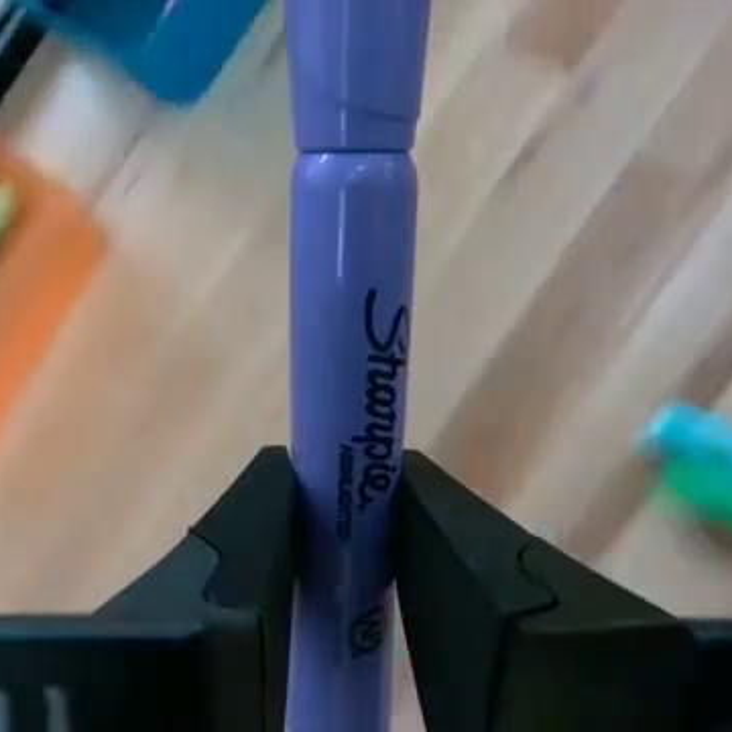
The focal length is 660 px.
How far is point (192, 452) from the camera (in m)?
0.341
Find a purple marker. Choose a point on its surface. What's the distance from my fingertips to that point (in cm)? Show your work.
Where the fingertips would meet: pixel (352, 487), depth: about 11.0 cm
Purple marker: pixel (356, 39), depth: about 7.6 cm
Ahead = object depth - fingertip depth = 7.6 - 11.0 = -3.4 cm
Right of the fingertips: about -0.2 cm
Down from the fingertips: about -5.8 cm
Distance = sqrt(ahead^2 + right^2 + down^2) = sqrt((-3.4)^2 + (-0.2)^2 + (-5.8)^2) = 6.7 cm
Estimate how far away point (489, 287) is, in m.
0.315
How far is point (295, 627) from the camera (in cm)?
9.6
